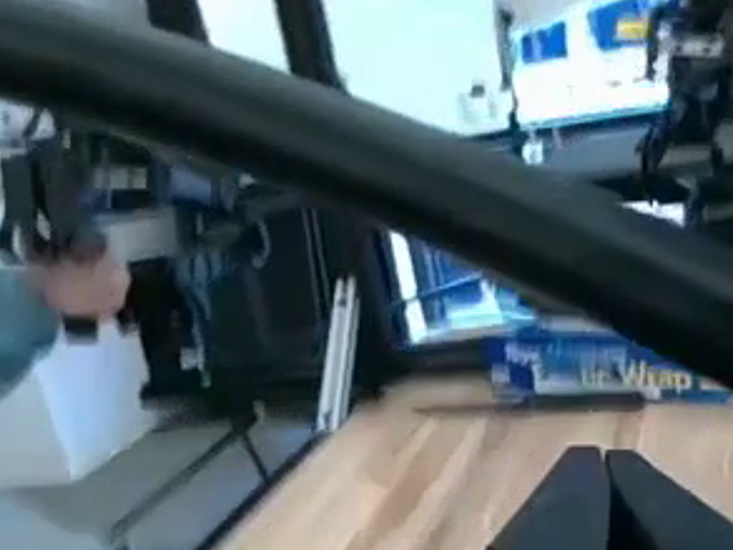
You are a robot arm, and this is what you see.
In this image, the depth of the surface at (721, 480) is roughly 47.7 cm.
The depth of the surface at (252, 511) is 61.1 cm.
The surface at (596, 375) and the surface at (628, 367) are 3.0 cm apart.
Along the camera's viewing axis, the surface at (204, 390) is 93.4 cm out.
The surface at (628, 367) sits 63.7 cm from the camera.
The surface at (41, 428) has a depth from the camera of 287.8 cm.
